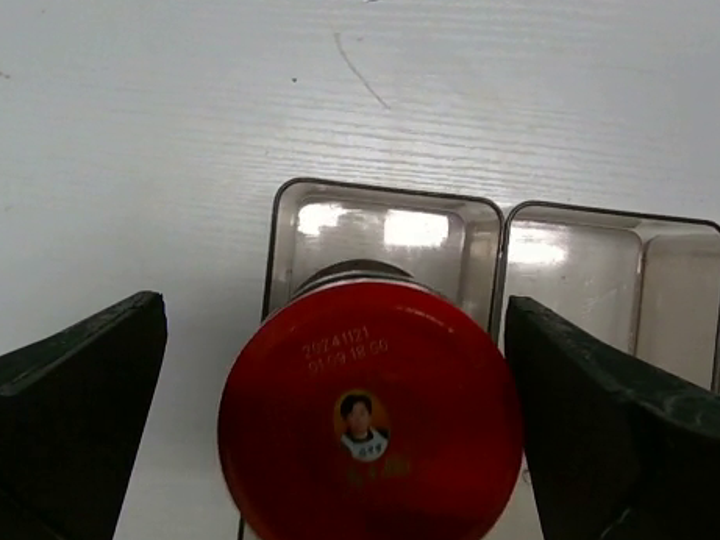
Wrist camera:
pixel 547,266 distance from viewpoint: 10.6 inches
real distance pixel 300,158 to pixel 85,92: 3.8 inches
spatial distance pixel 216,238 to pixel 547,266: 5.7 inches
pixel 88,532 z-depth: 4.3 inches
distance from camera to pixel 11,370: 3.7 inches
pixel 85,92 distance from viewpoint: 10.2 inches
